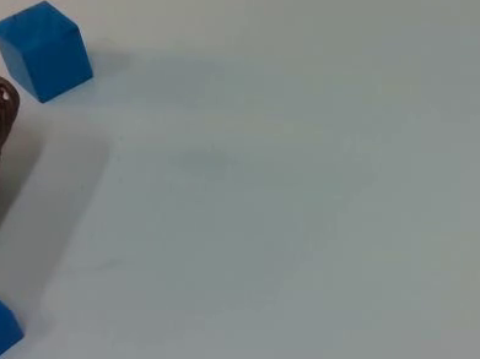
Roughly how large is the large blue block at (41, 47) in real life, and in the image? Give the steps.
Physical size ≈ 6.8 cm
Opposite edges: (23, 10), (64, 91)
Apparent size = sqrt((64 - 23)^2 + (91 - 10)^2) = 91 px
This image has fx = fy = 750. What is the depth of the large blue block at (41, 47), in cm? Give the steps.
Depth = focal length * physical size / apparent size = 750 * 6.8 / 91 = 56.0 cm
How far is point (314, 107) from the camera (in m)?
0.595
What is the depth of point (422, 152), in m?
0.560
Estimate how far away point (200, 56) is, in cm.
63.7
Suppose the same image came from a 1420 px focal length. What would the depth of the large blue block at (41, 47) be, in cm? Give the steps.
Depth = focal length * physical size / apparent size = 1420 * 6.8 / 91 = 106.1 cm
